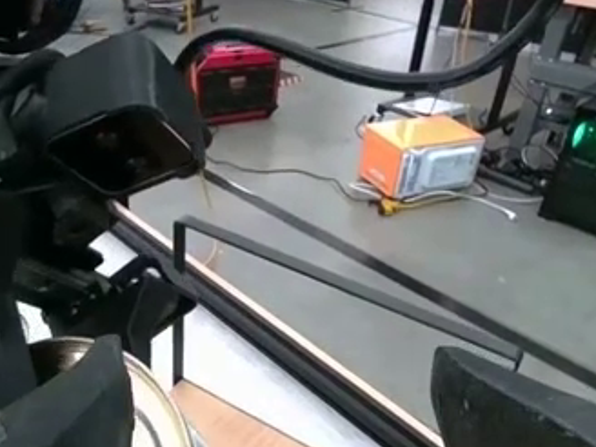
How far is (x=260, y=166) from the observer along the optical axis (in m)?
2.773

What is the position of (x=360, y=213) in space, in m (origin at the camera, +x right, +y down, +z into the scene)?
(0.250, -0.037, 2.490)

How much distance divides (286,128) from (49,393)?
3184 millimetres

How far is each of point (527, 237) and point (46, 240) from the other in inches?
97.03

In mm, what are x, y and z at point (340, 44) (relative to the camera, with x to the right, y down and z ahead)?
(298, -1326, 4546)

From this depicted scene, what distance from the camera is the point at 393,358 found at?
5.650 feet

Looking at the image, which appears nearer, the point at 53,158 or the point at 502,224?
the point at 53,158

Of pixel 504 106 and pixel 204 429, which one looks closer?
pixel 204 429

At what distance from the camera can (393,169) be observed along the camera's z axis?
2.550 m

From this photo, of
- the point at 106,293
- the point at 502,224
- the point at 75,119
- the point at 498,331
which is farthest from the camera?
the point at 502,224

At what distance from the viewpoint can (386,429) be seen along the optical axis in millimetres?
431

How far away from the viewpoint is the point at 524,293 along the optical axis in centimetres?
211.0

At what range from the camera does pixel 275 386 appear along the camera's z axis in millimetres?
476

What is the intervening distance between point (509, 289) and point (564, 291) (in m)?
0.198

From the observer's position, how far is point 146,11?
4.962 meters

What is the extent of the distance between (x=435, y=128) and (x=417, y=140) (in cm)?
19.2

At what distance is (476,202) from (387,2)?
144.69 inches

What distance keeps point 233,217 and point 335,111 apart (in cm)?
137.7

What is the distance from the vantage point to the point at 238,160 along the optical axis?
2.807m

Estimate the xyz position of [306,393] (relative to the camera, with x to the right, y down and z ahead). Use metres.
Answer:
(0.006, 0.139, 0.474)

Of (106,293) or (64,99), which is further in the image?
(106,293)

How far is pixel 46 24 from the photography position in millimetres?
218

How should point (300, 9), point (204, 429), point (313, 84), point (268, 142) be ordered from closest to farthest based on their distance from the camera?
point (204, 429) → point (268, 142) → point (313, 84) → point (300, 9)
